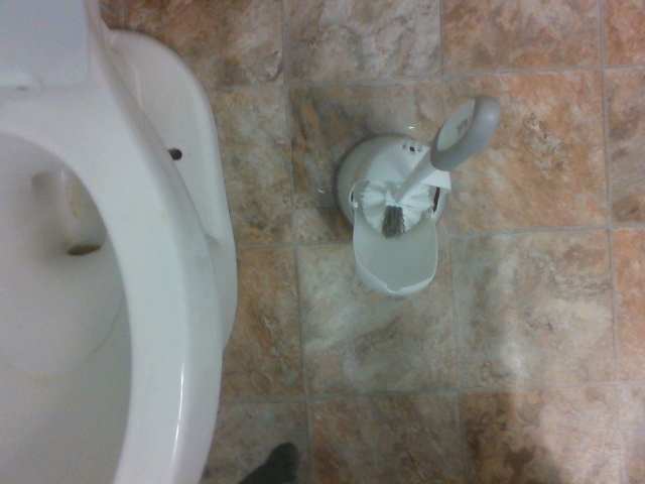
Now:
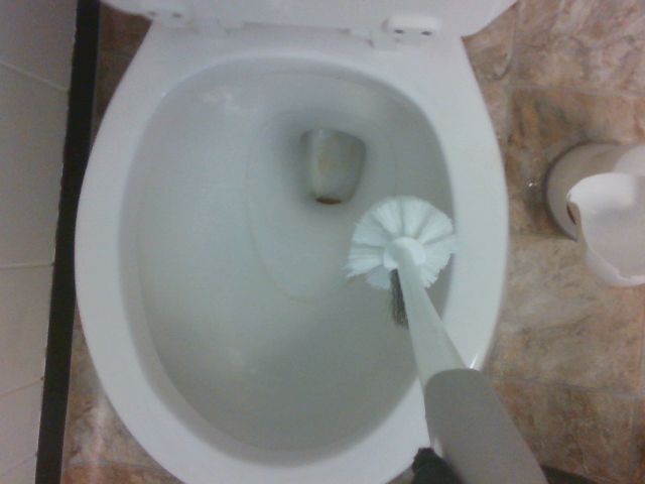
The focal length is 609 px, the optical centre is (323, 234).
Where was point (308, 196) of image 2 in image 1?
[58, 248]
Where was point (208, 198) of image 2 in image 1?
out of view
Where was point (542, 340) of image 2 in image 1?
[357, 350]
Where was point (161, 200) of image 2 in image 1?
out of view
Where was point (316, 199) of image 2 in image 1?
[68, 250]
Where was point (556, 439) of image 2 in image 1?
[386, 449]
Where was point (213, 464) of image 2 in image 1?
out of view
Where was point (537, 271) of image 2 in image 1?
[342, 279]
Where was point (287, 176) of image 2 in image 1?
[18, 233]
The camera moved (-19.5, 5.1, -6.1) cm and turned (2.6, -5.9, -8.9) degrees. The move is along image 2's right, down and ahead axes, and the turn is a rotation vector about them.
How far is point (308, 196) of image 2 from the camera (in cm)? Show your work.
In image 1: (58, 248)
Lens distortion: small
With the camera's turn undone = (58, 248) rotated by (-2.6, 5.9, 8.9) degrees = (128, 240)
Shift in x = 128 − 308 = -180 px
Pixels from centre = 128 − 323 = -195 px
Depth = (focal length × move right − pixels from centre × move ahead) ÷ shift = (609 × (-19.5) − (-195) × (-6.1)) ÷ (-180) = (-11875.5 − 1189.5) ÷ (-180) = -13065 ÷ (-180) = 72.6 cm
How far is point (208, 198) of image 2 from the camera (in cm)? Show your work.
In image 1: out of view, so can't triangulate
Depth by eye ≈ 59.7 cm
